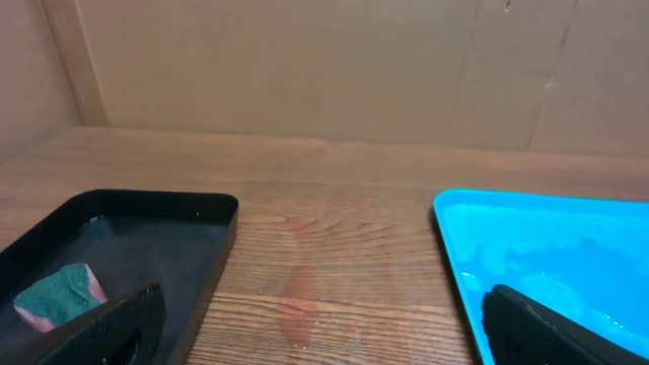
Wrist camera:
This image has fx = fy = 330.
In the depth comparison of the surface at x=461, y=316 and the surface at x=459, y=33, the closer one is the surface at x=461, y=316.
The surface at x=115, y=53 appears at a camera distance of 59 cm.
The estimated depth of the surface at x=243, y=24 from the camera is 55 cm.
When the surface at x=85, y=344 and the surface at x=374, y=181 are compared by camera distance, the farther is the surface at x=374, y=181.
